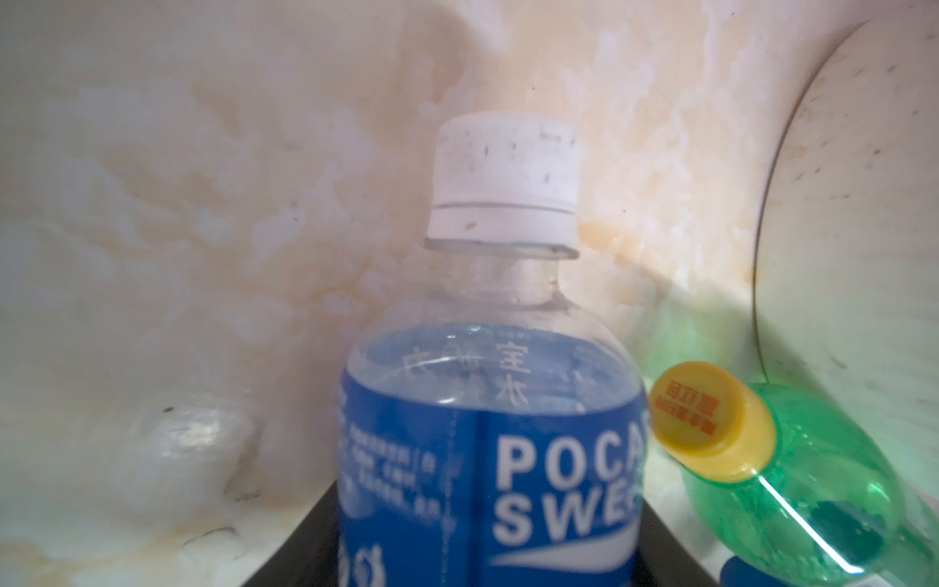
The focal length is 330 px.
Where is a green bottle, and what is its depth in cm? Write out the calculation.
Pixel: (797, 492)
Edges: (727, 547), (858, 427)
Size in the image = √((858 - 727)² + (547 - 427)²) = 178 px
Actual size ≈ 5.8 cm
Distance from the camera = focal length × actual size / size in the image = 330 × 5.8 / 178 = 10.8 cm
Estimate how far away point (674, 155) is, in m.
0.13
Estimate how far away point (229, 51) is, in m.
0.07
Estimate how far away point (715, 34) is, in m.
0.13
